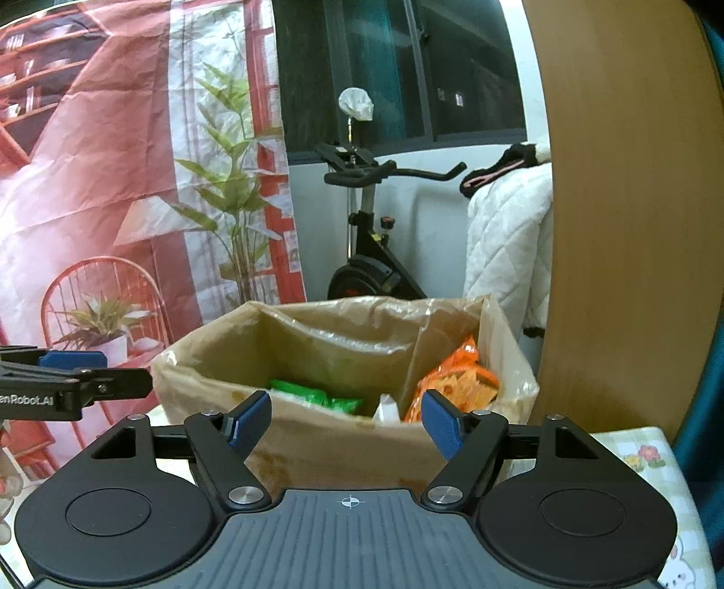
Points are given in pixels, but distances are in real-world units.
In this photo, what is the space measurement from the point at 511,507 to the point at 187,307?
1.084 m

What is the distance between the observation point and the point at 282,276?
117.9 centimetres

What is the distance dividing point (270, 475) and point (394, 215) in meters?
1.438

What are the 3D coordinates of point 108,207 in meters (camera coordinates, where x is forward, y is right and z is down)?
(0.757, -0.672, -0.313)

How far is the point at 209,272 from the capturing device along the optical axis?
3.321 ft

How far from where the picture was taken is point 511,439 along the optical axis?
8.3 centimetres

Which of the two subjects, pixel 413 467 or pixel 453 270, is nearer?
pixel 413 467

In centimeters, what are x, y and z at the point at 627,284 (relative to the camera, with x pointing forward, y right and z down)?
(38.4, 43.3, -5.0)

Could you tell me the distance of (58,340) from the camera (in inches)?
28.74

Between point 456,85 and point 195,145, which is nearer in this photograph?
point 195,145

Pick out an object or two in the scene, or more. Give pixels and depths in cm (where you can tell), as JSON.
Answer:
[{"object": "green snack packet", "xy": [312, 397]}, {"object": "small white packet", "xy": [387, 408]}, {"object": "pale checked tablecloth", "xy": [643, 458]}, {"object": "plastic-lined brown cardboard box", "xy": [344, 435], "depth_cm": 19.8}, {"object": "crinkly orange snack bag", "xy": [457, 385], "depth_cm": 26.0}]

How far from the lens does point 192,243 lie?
0.955m

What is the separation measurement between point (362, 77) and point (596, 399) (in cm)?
188.5

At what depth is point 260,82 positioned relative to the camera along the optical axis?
3.053ft

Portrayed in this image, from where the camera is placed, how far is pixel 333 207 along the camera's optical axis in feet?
5.414

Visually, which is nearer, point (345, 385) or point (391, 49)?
point (345, 385)

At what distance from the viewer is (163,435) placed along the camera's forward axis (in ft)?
0.266

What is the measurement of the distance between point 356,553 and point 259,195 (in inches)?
44.81
